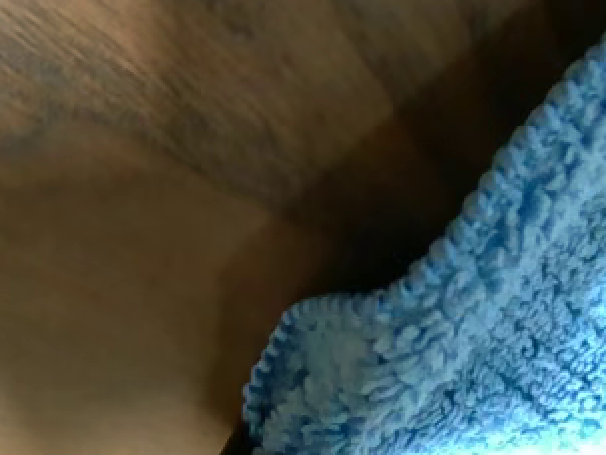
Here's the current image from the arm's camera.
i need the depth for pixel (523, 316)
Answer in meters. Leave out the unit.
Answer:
0.092
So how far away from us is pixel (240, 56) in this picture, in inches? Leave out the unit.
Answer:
2.4
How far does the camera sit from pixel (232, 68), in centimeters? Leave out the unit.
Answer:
6.2
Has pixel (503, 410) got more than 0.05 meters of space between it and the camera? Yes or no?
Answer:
Yes.
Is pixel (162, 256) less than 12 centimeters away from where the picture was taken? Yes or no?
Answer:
Yes.
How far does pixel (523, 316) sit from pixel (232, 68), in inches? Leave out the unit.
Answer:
2.2
